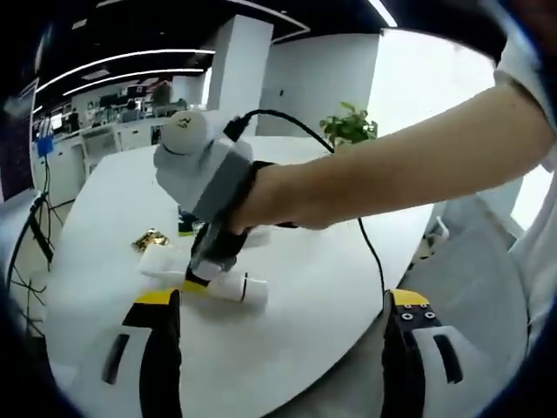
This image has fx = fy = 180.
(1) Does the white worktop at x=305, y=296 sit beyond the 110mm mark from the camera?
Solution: yes
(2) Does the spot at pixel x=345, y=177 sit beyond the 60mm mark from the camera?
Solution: yes
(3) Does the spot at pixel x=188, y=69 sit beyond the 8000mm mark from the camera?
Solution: no
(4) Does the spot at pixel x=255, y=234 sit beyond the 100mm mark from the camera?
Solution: yes
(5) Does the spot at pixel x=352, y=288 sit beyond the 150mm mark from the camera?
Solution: yes
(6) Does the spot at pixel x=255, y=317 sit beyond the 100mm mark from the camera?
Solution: yes
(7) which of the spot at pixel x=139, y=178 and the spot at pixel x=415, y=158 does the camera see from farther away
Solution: spot at pixel x=139, y=178
